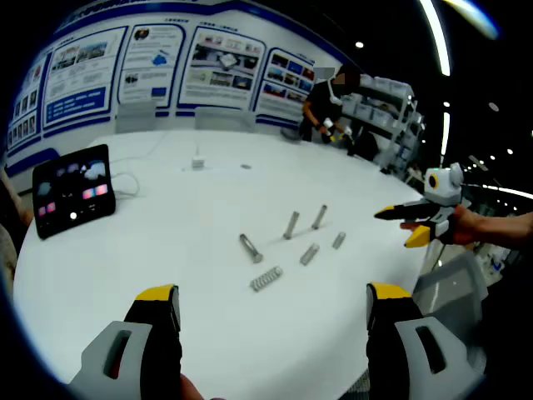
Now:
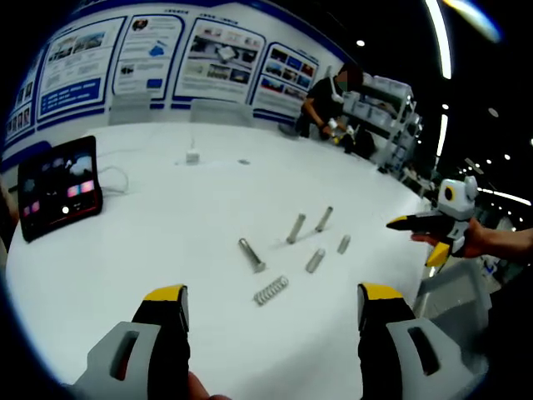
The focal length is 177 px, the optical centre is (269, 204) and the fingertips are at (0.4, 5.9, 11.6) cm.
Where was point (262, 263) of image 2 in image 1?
[260, 255]
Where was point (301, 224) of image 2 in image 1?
[295, 221]
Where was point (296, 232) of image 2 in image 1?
[291, 228]
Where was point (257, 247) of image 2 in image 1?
[255, 241]
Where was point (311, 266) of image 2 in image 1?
[305, 259]
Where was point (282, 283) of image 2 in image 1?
[277, 273]
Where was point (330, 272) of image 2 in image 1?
[324, 264]
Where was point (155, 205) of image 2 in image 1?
[164, 206]
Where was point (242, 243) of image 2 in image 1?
[242, 239]
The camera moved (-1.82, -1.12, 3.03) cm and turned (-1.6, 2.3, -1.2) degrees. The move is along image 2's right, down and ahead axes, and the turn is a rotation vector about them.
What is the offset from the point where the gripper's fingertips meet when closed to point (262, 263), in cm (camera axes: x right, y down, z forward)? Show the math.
Same point in image 1: (260, 255)
Lens distortion: too large to triangulate
Depth by eye ≈ 23.2 cm
Right of the camera ≈ -1.0 cm
Down from the camera ≈ 8.1 cm
From the fingertips = (right, down, depth) - fingertips = (-1.0, 8.1, 23.2) - (0.4, 5.9, 11.6) = (-1.4, 2.2, 11.6) cm
Between the fingers? no
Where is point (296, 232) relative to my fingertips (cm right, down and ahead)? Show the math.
Same point in image 1: (291, 228)
Lens distortion: small
Without the rotation = (291, 228) rotated by (1.6, -2.3, 1.2) degrees = (283, 223)
Shift in x = 283 - 296 = -13 px
Pixels from centre = 283 - 269 = 14 px
Depth = (focal length · move right - pixels from centre · move ahead) / shift = (177 · (-1.82) - 14 · 3.03) / (-13) = (-322.14 - 42.42) / (-13) = -364.56 / (-13) = 28.0 cm
Right of the camera = (x - centre x) · depth / focal length = (296 - 269) · 28.0 / 177 = 4.3 cm
Down from the camera = (y - centre y) · depth / focal length = (232 - 204) · 28.0 / 177 = 4.4 cm
From the fingertips = (right, down, depth) - fingertips = (4.3, 4.4, 28.0) - (0.4, 5.9, 11.6) = (3.9, -1.5, 16.4) cm
Between the fingers? no
